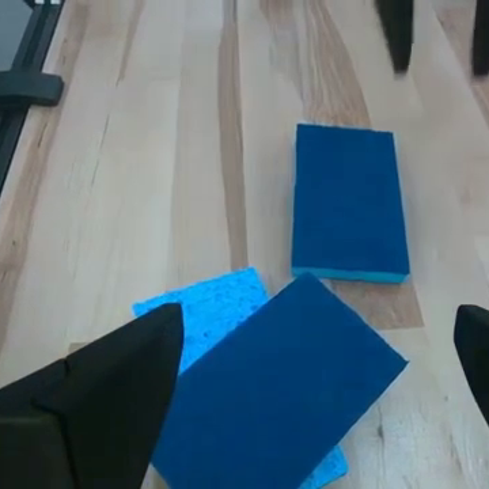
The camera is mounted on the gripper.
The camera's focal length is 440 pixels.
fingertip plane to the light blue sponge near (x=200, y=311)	3.9 in.
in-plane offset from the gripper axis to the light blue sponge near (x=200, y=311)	1.9 in left and 2.0 in down.
